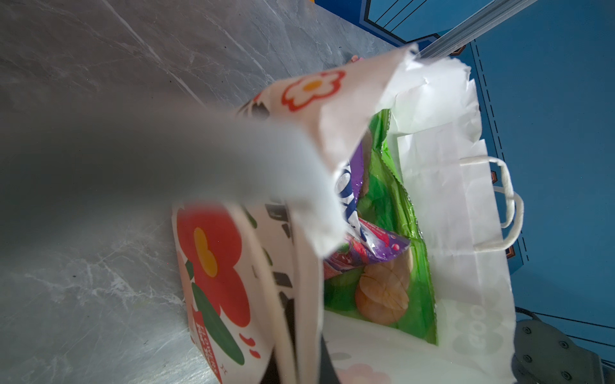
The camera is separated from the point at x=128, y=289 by 24 centimetres.
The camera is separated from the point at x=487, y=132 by 63 centimetres.
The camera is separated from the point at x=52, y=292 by 20 centimetres.
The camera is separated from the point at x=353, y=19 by 57 centimetres.
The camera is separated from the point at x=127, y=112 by 26 centimetres.
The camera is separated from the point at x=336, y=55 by 50 centimetres.
